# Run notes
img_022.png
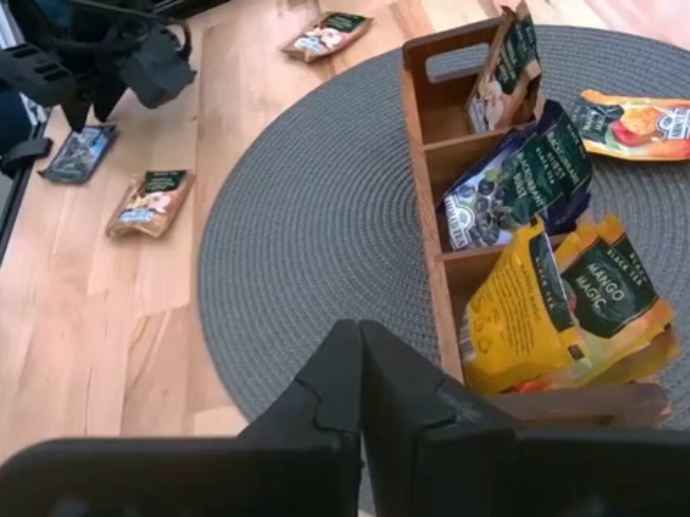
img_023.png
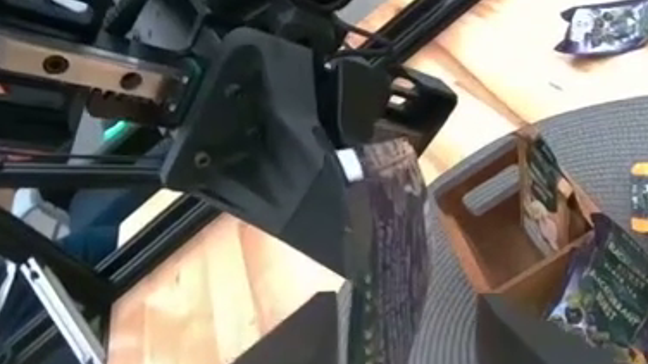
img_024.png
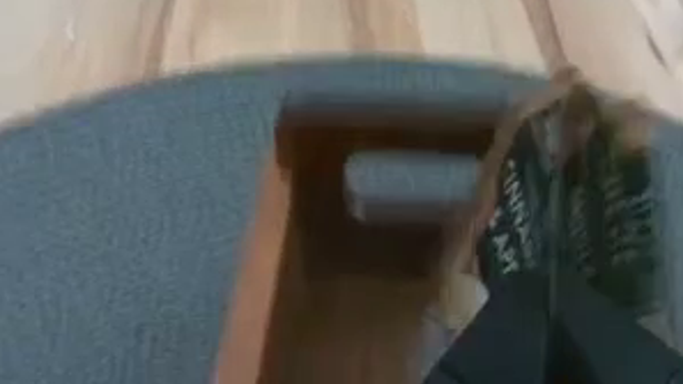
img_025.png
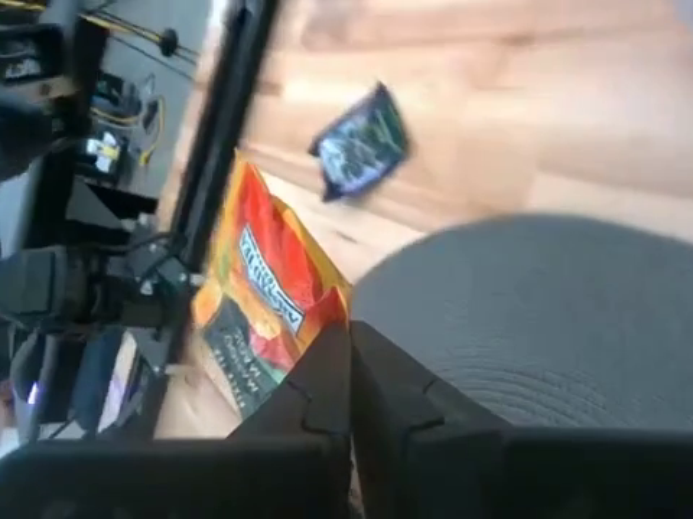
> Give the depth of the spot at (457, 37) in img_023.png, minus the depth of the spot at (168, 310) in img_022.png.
0.281 metres
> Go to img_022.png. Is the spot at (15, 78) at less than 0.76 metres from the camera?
yes
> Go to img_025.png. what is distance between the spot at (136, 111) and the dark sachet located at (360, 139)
3.844 metres
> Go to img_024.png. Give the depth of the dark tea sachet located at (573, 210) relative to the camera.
0.123 metres
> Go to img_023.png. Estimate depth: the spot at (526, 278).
0.286 metres
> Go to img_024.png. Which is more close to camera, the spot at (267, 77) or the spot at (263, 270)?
the spot at (263, 270)
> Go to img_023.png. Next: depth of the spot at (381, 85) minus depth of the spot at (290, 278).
-0.303 metres
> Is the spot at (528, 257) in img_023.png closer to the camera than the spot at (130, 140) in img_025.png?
yes
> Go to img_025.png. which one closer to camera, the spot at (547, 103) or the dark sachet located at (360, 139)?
the spot at (547, 103)
